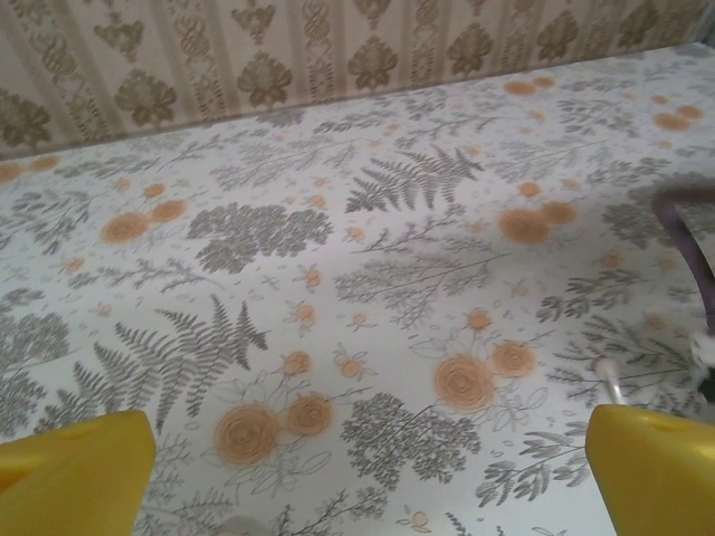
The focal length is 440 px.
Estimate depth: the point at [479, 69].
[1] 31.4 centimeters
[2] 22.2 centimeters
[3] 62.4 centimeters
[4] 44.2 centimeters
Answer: [3] 62.4 centimeters
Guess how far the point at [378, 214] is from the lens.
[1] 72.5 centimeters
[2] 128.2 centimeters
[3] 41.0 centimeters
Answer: [3] 41.0 centimeters
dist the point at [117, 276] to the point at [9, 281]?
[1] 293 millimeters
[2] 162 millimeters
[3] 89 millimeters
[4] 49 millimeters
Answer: [3] 89 millimeters
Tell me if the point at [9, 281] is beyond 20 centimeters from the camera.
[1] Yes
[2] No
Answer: [1] Yes
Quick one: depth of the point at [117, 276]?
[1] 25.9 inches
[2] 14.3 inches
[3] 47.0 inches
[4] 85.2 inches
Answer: [2] 14.3 inches
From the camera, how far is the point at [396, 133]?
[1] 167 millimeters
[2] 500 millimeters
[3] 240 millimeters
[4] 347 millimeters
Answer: [2] 500 millimeters
